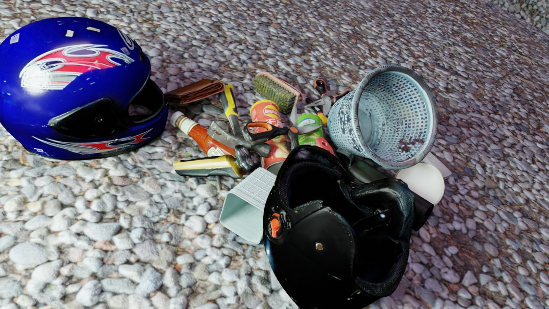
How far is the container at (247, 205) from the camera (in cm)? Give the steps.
Edge pixels: (260, 167), (244, 239)
Real size across the view ~ 14.1 cm
Size in pixels = sqrt((260 - 244)**2 + (239 - 167)**2) = 74 px
Focal length ~ 450 px
Depth = focal length * real size / size in pixels = 450 * 14.1 / 74 = 85.7 cm
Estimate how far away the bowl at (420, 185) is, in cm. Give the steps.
Edge pixels: (398, 171), (441, 199)
Real size across the view ~ 11.7 cm
Size in pixels = sqrt((441 - 398)**2 + (199 - 171)**2) = 51 px
Depth = focal length * real size / size in pixels = 450 * 11.7 / 51 = 103.2 cm
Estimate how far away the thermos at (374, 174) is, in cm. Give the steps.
Edge pixels: (338, 149), (423, 225)
Real size across the view ~ 24.7 cm
Size in pixels = sqrt((423 - 338)**2 + (225 - 149)**2) = 114 px
Depth = focal length * real size / size in pixels = 450 * 24.7 / 114 = 97.5 cm
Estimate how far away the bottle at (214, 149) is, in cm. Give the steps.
Edge pixels: (171, 117), (255, 162)
Real size across the view ~ 20.5 cm
Size in pixels = sqrt((255 - 171)**2 + (162 - 117)**2) = 95 px
Depth = focal length * real size / size in pixels = 450 * 20.5 / 95 = 97.1 cm
